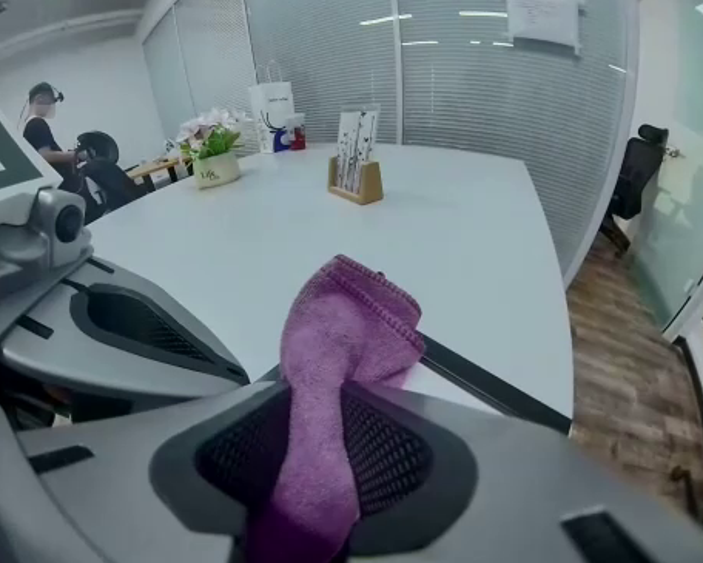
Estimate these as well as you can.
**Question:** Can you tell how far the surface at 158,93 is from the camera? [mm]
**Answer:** 1926 millimeters.

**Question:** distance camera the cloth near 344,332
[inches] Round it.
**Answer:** I'd estimate 5 inches.

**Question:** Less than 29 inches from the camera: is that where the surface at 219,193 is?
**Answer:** Yes

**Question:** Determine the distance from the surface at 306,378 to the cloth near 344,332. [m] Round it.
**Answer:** Around 0.03 meters, point to point.

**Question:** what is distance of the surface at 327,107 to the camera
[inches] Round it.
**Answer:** Looks like 50 inches.

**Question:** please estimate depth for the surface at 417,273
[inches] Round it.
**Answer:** About 8 inches from the camera.

